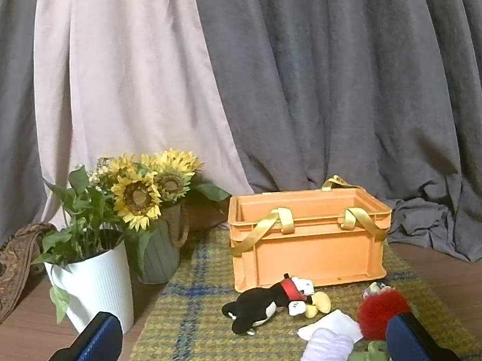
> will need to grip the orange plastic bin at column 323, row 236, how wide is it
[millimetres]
approx. 276 millimetres
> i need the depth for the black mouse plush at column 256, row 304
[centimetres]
approx. 46.6 centimetres
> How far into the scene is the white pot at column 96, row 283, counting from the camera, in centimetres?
approx. 41.9 centimetres
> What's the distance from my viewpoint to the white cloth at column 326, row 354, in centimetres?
approx. 34.6 centimetres
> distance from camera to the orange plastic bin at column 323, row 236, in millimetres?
approx. 547 millimetres
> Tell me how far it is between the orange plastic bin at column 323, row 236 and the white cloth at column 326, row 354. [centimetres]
approx. 24.2 centimetres
